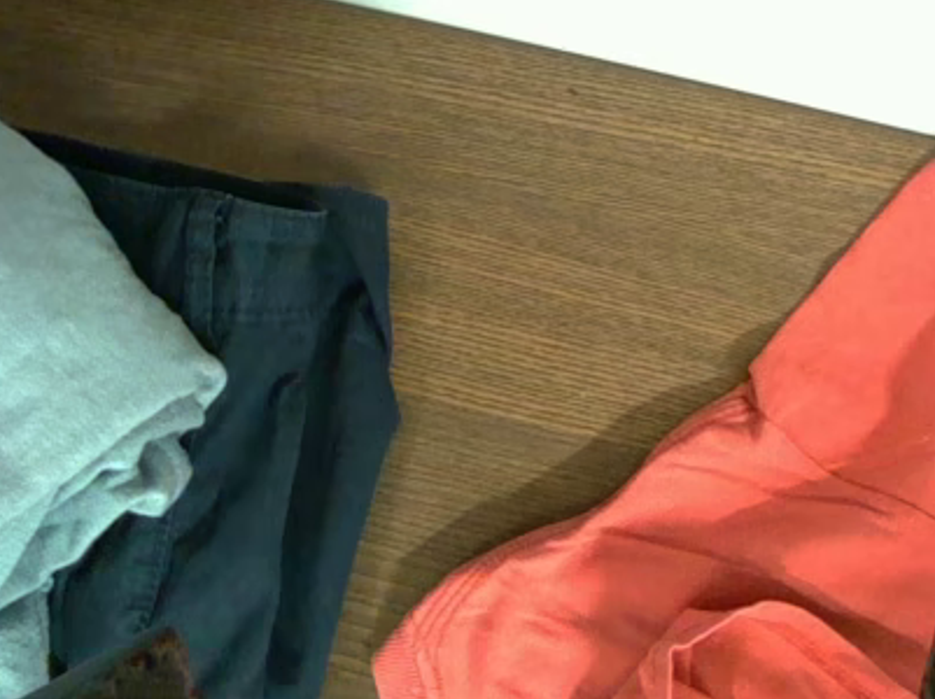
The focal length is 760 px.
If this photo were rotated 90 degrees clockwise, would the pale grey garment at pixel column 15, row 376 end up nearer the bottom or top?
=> top
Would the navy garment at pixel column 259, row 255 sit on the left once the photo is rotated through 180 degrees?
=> no
